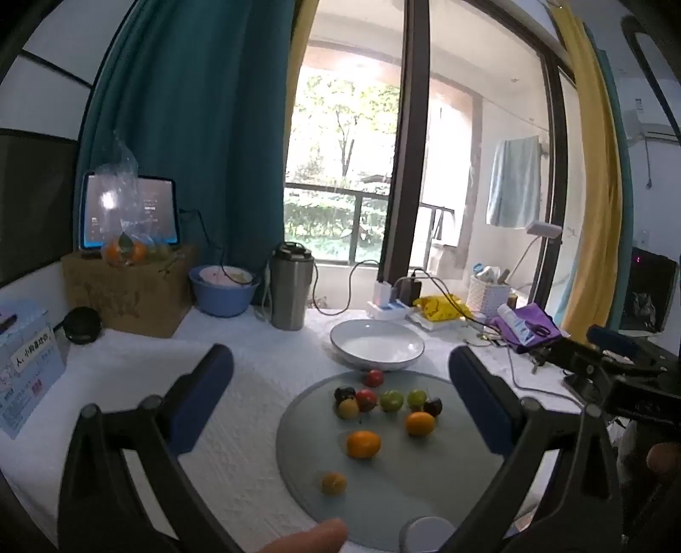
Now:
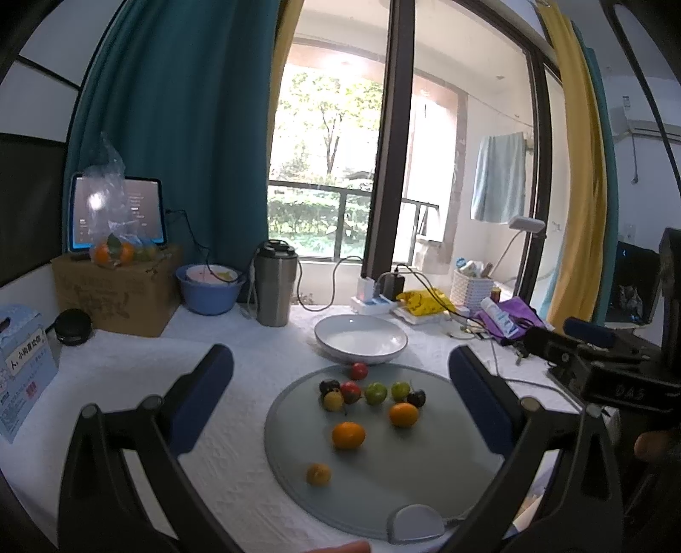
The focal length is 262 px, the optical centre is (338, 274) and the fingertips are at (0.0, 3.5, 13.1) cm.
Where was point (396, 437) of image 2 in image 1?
[412, 446]
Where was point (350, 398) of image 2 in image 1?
[366, 406]
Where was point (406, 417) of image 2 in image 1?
[422, 425]
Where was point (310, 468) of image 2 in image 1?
[325, 477]
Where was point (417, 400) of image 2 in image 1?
[434, 409]
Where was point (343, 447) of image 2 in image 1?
[358, 456]
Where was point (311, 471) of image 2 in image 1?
[328, 480]
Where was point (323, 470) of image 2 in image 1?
[340, 479]
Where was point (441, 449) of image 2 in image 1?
[456, 461]
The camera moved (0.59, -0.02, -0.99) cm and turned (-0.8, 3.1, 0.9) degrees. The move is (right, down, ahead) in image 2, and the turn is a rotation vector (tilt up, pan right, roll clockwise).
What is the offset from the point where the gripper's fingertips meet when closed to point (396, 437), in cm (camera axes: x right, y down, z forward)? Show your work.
Match in image 1: (412, 446)
Lens distortion: too large to triangulate
Depth ≈ 27.3 cm
Right of the camera ≈ 7.3 cm
Down from the camera ≈ 20.2 cm
Offset = (right, down, depth) − fingertips = (7.3, 20.2, 27.3) − (0.0, 3.5, 13.1) = (7.3, 16.7, 14.2) cm
Would closing now pinch that exact spot? no
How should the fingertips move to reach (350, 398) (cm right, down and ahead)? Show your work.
Match in image 1: (366, 406)
Lens distortion: small
With the camera's turn undone = (366, 406) rotated by (0.8, -3.1, -0.9) degrees = (354, 401)
Shift in x = 354 − 350 = 4 px, too small to triangulate
Depth ≈ 32.2 cm
Right of the camera ≈ 1.7 cm
Down from the camera ≈ 16.7 cm
Offset = (right, down, depth) − fingertips = (1.7, 16.7, 32.2) − (0.0, 3.5, 13.1) = (1.7, 13.2, 19.1) cm
Would closing now pinch that exact spot? no
